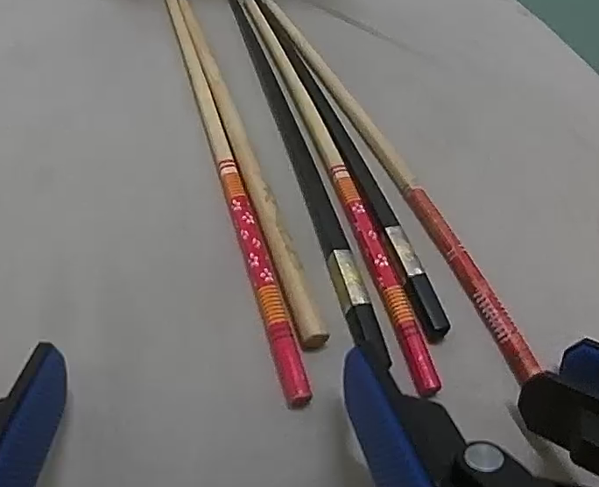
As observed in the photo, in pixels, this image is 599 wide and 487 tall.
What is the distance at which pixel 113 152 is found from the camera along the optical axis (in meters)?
0.178

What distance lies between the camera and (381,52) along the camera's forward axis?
0.884ft

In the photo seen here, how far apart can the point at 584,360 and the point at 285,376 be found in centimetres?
9.1

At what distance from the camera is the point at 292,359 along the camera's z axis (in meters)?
0.135

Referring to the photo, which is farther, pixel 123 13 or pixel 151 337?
pixel 123 13

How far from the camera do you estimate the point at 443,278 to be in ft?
0.561

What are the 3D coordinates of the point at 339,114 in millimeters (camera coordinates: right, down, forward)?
(18, -54, 223)

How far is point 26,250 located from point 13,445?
0.262 feet

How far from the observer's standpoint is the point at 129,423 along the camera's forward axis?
0.389ft

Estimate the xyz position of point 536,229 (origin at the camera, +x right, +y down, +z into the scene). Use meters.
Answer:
(0.094, -0.005, 0.199)

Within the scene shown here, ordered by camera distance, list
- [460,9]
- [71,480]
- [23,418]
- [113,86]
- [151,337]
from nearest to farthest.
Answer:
[23,418]
[71,480]
[151,337]
[113,86]
[460,9]

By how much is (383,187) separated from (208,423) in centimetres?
10.9

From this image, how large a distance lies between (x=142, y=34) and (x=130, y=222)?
12.4cm

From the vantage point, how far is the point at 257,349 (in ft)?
0.460

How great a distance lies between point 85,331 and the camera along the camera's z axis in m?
0.132

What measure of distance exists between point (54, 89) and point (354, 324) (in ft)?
0.493

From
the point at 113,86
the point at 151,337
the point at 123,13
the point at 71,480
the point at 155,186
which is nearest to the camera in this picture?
the point at 71,480

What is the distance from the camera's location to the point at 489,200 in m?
0.204

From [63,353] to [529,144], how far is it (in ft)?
0.715

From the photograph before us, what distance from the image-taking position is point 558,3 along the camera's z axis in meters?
1.350

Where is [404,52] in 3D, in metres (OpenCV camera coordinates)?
(0.059, -0.102, 0.275)

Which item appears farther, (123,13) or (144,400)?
(123,13)

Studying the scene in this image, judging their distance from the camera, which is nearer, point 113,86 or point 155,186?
point 155,186
